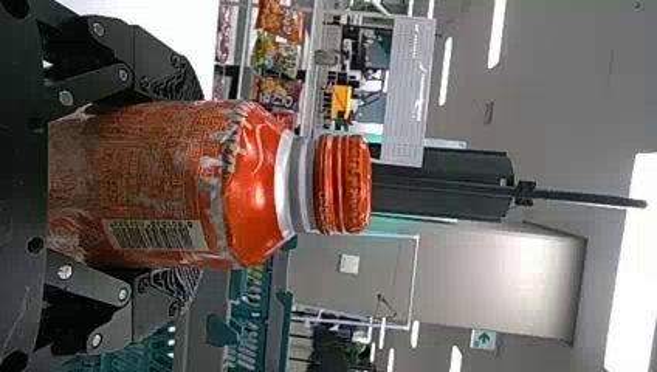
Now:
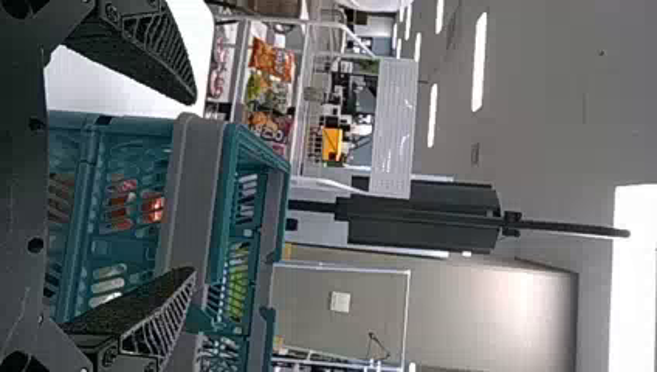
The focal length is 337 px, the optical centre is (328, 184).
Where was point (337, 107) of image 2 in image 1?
[345, 62]
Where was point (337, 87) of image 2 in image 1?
[346, 41]
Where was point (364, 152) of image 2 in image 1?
[374, 109]
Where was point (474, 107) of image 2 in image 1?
[491, 64]
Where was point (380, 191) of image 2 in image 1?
[392, 159]
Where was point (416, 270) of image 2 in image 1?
[423, 233]
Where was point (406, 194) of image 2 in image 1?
[419, 163]
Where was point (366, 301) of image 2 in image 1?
[375, 263]
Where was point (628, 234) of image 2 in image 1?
[644, 205]
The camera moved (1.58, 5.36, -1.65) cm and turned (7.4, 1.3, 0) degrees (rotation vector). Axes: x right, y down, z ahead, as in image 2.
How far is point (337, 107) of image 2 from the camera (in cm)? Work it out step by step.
Match in image 1: (345, 62)
Lens distortion: small
With the camera's turn undone = (345, 62) rotated by (-7.4, -1.3, 0) degrees = (337, 109)
Parallax in y = 109 - 107 = 2 px, too small to triangulate
Estimated depth: about 877.1 cm
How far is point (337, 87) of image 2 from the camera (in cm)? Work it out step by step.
Match in image 1: (346, 41)
Lens distortion: small
With the camera's turn undone = (346, 41) rotated by (-7.4, -1.3, 0) degrees = (338, 90)
Parallax in y = 90 - 87 = 3 px, too small to triangulate
Estimated depth: about 879.0 cm
